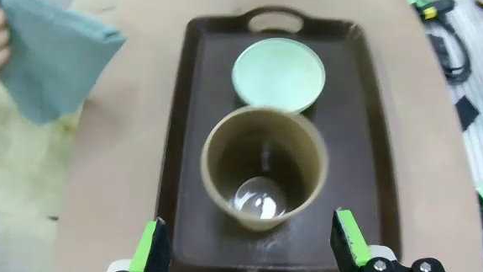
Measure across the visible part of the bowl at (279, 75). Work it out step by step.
Real span ~ 11.6 cm
Edges: (233, 66), (324, 80)
Apparent span = sqrt((324 - 233)**2 + (80 - 66)**2) = 92 px
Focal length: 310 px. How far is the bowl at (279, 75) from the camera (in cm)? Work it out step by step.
Depth = focal length * real span / apparent span = 310 * 11.6 / 92 = 39.1 cm
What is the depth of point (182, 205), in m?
0.36
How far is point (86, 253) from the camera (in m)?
0.33
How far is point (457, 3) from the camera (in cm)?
74.1
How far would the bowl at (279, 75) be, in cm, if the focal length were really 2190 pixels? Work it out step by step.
Depth = focal length * real span / apparent span = 2190 * 11.6 / 92 = 276.1 cm
